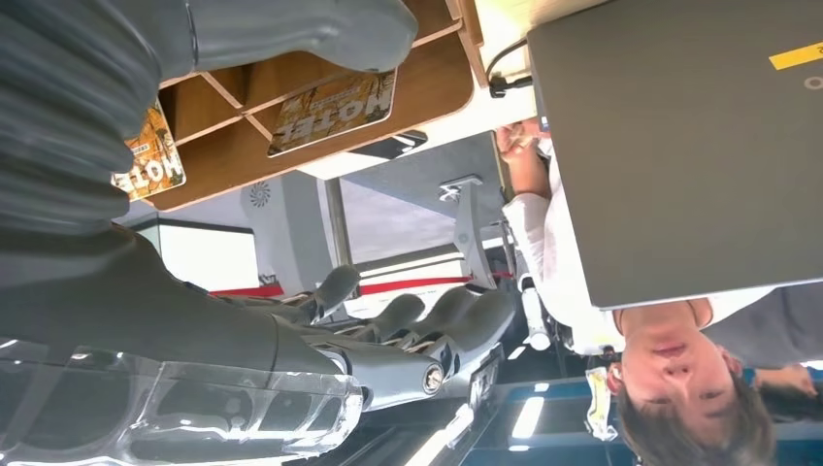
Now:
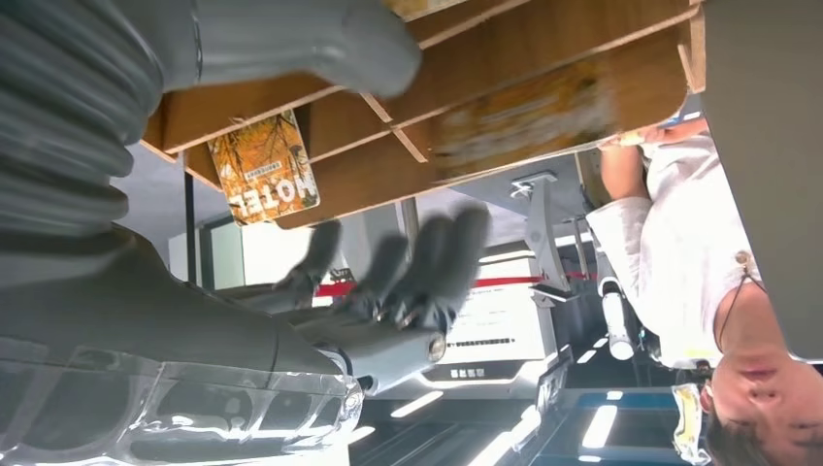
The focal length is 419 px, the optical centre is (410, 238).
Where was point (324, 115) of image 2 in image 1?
[186, 101]
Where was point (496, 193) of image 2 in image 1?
[425, 196]
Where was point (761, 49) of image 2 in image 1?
[584, 62]
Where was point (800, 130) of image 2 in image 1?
[607, 128]
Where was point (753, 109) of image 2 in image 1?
[577, 110]
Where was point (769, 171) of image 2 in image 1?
[586, 160]
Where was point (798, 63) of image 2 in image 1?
[607, 75]
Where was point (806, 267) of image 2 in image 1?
[607, 235]
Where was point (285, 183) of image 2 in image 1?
[154, 163]
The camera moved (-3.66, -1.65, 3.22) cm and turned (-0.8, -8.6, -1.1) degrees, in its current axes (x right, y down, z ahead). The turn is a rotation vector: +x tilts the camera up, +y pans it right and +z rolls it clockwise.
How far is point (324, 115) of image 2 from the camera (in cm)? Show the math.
In image 1: (186, 101)
Lens distortion: small
Without the rotation = (186, 101) rotated by (0.8, 8.6, 1.1) degrees = (263, 100)
Disparity in x = 263 - 324 = -61 px
Pixels from centre = 263 - 410 = -147 px
Depth = (focal length * move right - pixels from centre * move ahead) / disparity = (419 * (-3.66) - (-147) * 3.22) / (-61) = (-1533.54 - (-473.34)) / (-61) = -1060.2 / (-61) = 17.4 cm
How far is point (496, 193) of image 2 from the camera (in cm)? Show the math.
In image 1: (425, 196)
Lens distortion: small
Without the rotation = (425, 196) rotated by (0.8, 8.6, 1.1) degrees = (490, 190)
Disparity in x = 490 - 496 = -6 px, too small to triangulate
Depth by eye ≈ 326.0 cm
